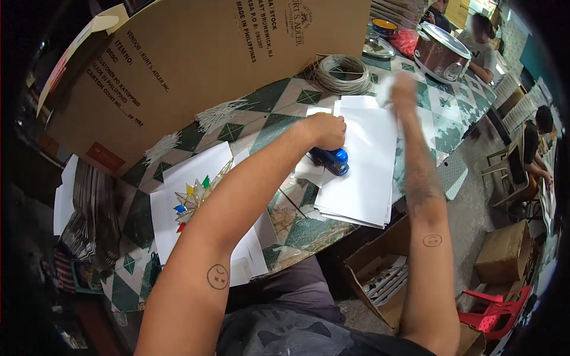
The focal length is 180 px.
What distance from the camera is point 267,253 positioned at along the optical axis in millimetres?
366

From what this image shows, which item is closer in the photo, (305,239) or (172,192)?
(305,239)

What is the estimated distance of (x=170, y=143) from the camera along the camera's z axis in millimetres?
498

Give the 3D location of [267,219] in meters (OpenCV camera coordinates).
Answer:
(-0.047, 0.097, 0.375)

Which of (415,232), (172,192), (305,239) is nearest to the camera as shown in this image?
(415,232)

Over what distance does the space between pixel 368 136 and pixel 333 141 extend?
6.15 inches

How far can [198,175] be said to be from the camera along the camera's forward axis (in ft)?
1.446

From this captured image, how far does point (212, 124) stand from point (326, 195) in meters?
0.383

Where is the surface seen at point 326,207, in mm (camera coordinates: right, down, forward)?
(80, 74, 389)

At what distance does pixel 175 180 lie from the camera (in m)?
0.447

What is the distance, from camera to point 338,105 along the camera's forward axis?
49.0 cm

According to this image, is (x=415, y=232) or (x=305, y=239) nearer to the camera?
(x=415, y=232)

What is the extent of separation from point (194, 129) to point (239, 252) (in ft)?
1.279

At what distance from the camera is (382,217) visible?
0.363 m

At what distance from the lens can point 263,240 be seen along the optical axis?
14.81 inches

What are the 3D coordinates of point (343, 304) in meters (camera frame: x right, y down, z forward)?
(0.327, 0.802, 0.874)

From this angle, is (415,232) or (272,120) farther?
(272,120)

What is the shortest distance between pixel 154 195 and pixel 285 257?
402 mm

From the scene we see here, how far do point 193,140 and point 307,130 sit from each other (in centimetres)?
37.1

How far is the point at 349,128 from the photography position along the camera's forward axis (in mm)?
457

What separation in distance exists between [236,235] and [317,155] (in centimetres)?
27.7

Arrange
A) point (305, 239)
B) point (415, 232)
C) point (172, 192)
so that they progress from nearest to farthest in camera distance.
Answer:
point (415, 232), point (305, 239), point (172, 192)

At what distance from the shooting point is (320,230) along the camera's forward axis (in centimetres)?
37.8
